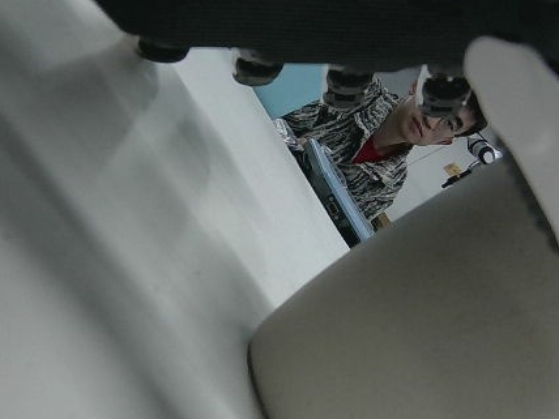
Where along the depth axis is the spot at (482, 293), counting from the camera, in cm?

The spot at (482, 293) sits about 13.6 centimetres away.

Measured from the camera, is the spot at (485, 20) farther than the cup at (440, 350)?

No.

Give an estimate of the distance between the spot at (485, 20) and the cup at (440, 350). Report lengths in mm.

Close to 84 millimetres.

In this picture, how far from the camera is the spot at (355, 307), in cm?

Close to 15.3 centimetres.

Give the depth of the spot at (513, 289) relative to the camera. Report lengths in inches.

About 5.2 inches from the camera.

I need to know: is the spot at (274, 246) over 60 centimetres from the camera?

No.

